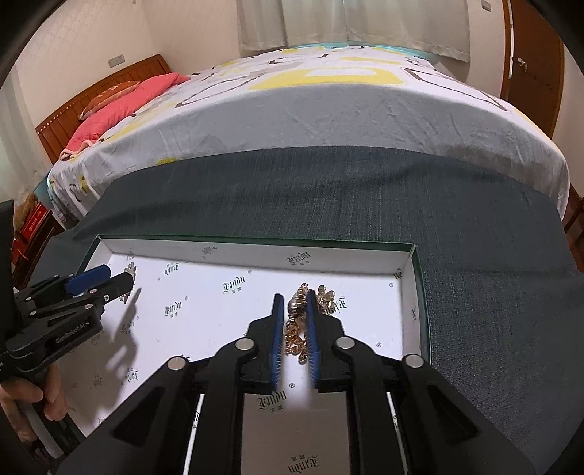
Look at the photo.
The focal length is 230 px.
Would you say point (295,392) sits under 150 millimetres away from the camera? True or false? True.
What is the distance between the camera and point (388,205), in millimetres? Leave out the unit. 214
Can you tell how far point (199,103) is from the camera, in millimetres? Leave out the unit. 359
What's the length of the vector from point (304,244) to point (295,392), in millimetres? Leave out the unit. 96
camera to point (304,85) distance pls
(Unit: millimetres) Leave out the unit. 268
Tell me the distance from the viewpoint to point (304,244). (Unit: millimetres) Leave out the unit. 148
